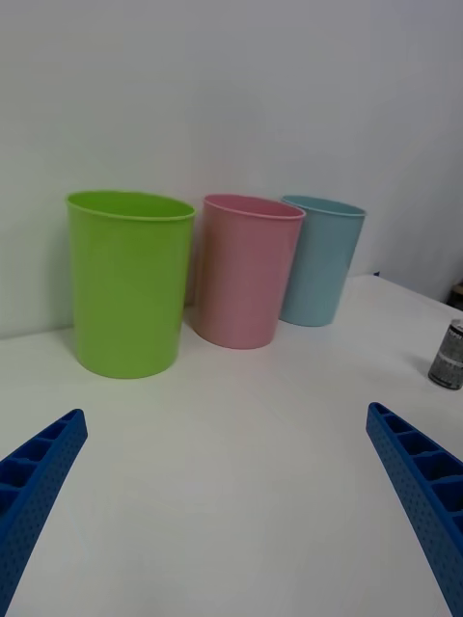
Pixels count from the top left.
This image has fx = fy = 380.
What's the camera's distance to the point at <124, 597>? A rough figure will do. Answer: I'd say 0.27 meters.
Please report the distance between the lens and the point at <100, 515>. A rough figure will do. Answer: The camera is 0.32 meters from the point at <100, 515>.
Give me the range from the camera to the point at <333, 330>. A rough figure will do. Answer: The camera is 0.72 meters from the point at <333, 330>.
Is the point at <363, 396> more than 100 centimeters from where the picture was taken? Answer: Nope
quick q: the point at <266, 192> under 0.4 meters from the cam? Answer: Nope
